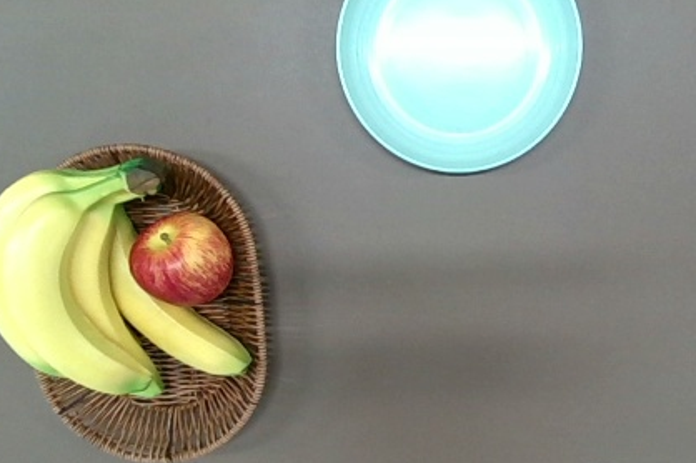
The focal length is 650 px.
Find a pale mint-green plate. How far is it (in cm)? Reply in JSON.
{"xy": [460, 25], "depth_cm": 52.9}
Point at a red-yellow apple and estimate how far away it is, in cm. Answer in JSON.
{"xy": [180, 255], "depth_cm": 49.6}
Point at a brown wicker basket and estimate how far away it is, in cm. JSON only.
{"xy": [202, 408], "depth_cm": 57.7}
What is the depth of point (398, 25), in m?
0.528
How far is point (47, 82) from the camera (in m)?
0.546
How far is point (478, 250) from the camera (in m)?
0.568
